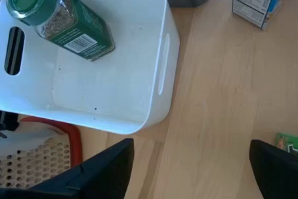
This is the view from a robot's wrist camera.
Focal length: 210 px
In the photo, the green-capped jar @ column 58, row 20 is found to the left of the gripper.
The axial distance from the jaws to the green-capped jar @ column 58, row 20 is 11.8 cm.
